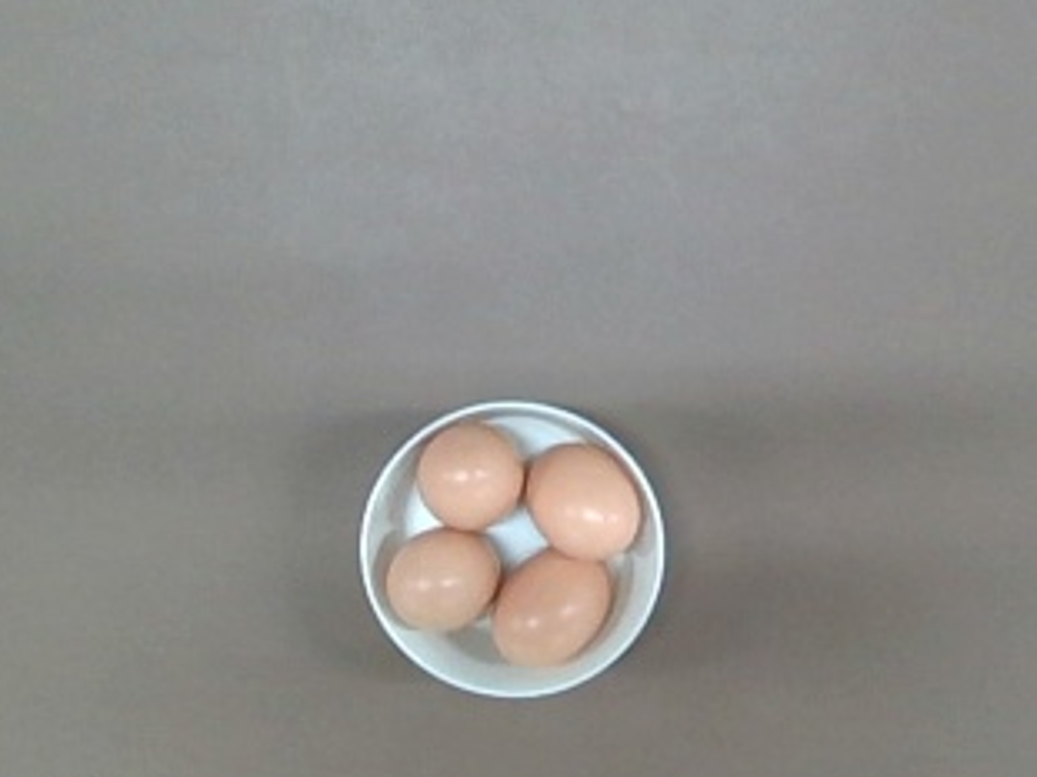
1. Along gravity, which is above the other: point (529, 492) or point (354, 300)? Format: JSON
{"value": "point (529, 492)"}
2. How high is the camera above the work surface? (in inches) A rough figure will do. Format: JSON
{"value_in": 21}
